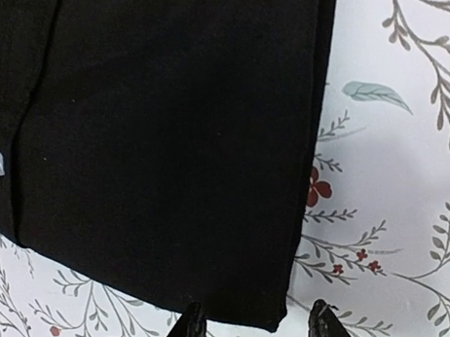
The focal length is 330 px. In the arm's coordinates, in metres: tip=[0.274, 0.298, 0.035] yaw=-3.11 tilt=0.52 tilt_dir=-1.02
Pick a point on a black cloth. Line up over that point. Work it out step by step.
Black cloth: pixel (136, 59)
Spot straight below the gripper: (272, 289)
Gap right in the picture ≈ -0.046 m
Gap up in the picture ≈ 0.086 m
Picture right, in the arm's axes = (cos(yaw), sin(yaw)) = (cos(-3.11), sin(-3.11)) = (-1.000, -0.032)
Picture up, in the arm's axes = (-sin(yaw), cos(yaw)) = (0.032, -1.000)
Move = gap right * picture right + gap up * picture up = -0.046 * (-1.000, -0.032) + 0.086 * (0.032, -1.000) = (0.049, -0.085) m
New position = tip + move = (0.274, 0.298) + (0.049, -0.085) = (0.323, 0.213) m
Distance to move = sqrt(0.049^2 + (-0.085)^2) = 0.098 m
Lined up before the move (within 0.02 m)? 0.098 >= 0.02, so no
